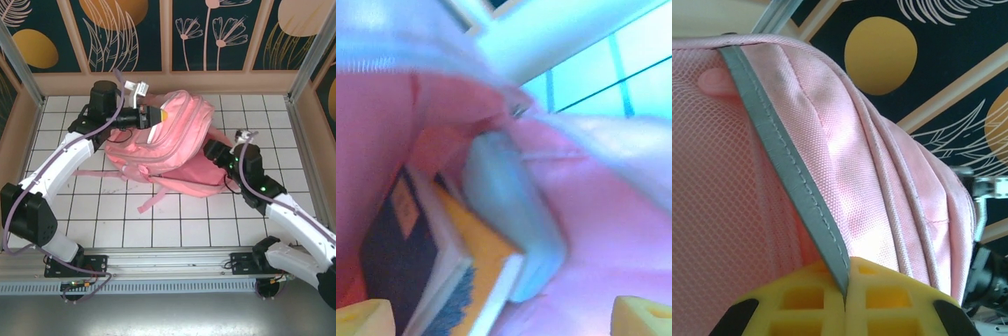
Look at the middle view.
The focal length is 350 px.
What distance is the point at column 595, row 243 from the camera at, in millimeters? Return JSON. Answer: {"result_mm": 305}
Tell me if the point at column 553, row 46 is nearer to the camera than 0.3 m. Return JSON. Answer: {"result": false}
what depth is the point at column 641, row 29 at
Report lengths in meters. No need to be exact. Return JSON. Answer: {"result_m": 0.46}
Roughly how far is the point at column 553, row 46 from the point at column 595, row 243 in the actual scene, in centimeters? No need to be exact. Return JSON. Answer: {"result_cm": 35}
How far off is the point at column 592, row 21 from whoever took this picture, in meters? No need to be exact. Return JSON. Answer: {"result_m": 0.51}
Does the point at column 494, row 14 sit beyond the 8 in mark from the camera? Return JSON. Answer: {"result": true}
